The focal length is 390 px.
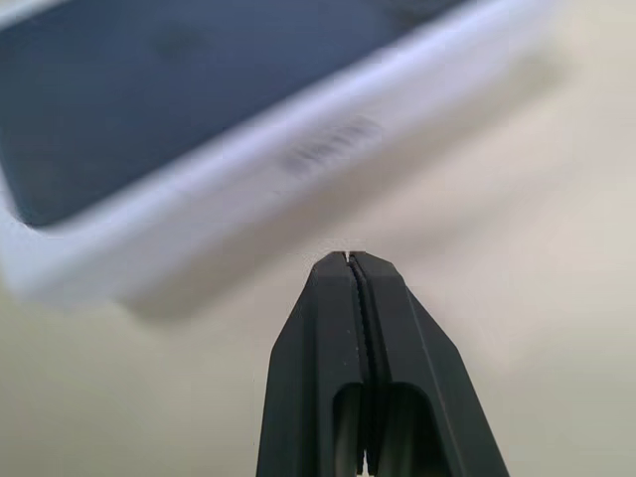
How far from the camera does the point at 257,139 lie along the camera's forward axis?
0.366 feet

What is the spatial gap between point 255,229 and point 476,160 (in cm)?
8.1

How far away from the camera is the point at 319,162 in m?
0.131

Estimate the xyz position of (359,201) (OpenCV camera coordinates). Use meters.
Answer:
(0.016, -0.012, 0.133)

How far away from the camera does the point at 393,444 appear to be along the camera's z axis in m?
0.062

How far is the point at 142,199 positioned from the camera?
0.334 ft

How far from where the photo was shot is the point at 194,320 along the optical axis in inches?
4.79

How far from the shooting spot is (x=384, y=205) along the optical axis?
13.3 centimetres

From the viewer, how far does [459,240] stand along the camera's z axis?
0.129m

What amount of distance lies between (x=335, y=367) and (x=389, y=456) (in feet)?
0.059

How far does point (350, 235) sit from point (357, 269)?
4.8cm

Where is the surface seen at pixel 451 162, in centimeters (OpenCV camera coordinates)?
(4.9, -2.7, 13.7)

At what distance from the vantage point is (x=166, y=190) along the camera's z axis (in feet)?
0.339

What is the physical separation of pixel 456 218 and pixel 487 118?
0.040 meters

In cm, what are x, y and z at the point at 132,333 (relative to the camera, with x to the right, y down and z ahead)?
(-5.6, 3.0, 12.1)

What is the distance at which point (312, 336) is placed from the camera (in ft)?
0.220
